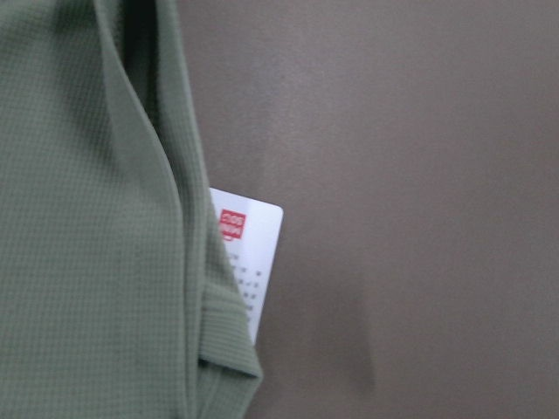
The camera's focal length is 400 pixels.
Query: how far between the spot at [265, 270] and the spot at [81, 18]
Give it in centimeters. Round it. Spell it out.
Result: thirteen centimetres
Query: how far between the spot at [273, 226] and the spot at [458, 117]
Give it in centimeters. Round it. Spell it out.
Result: thirteen centimetres
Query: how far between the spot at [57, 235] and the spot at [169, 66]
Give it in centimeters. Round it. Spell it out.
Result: eight centimetres
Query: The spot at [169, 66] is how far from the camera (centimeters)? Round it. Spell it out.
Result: seventeen centimetres
